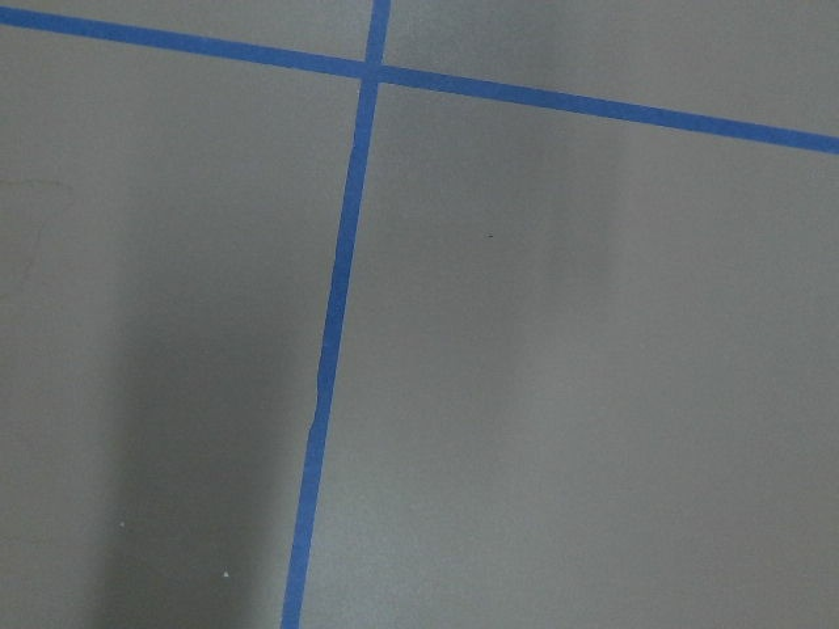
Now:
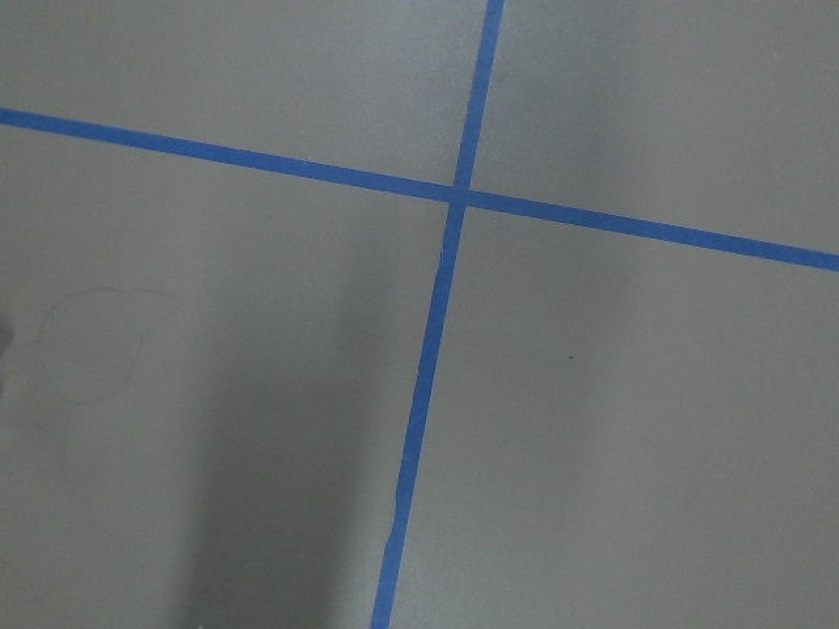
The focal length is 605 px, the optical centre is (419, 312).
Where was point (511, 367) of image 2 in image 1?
[431, 249]
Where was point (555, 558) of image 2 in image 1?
[480, 438]
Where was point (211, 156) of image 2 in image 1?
[101, 34]
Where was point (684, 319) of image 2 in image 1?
[606, 193]
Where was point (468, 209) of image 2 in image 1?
[381, 85]
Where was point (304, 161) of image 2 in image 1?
[204, 37]
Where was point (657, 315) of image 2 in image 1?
[578, 190]
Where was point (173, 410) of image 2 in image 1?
[78, 307]
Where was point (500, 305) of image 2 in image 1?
[417, 186]
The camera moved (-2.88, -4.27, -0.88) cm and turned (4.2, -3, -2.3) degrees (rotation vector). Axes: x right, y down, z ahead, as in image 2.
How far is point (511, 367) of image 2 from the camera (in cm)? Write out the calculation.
Match in image 1: (431, 249)
Lens distortion: small
Without the rotation = (431, 249) rotated by (-4.2, 3, 2.3) degrees = (464, 295)
Parallax in y = 295 − 367 = -72 px
Pixels from centre = 295 − 312 = -17 px
Depth = (focal length × move down − pixels from centre × move ahead) ÷ parallax = (605 × (-4.27) − (-17) × (-0.88)) ÷ (-72) = (-2583.35 − 14.96) ÷ (-72) = -2598.31 ÷ (-72) = 36.1 cm
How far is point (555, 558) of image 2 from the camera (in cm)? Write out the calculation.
Match in image 1: (480, 438)
Lens distortion: small
Without the rotation = (480, 438) rotated by (-4.2, 3, 2.3) degrees = (507, 489)
Parallax in y = 489 − 558 = -69 px
Pixels from centre = 489 − 312 = 177 px
Depth = (focal length × move down − pixels from centre × move ahead) ÷ parallax = (605 × (-4.27) − 177 × (-0.88)) ÷ (-69) = (-2583.35 − (-155.76)) ÷ (-69) = -2427.59 ÷ (-69) = 35.2 cm
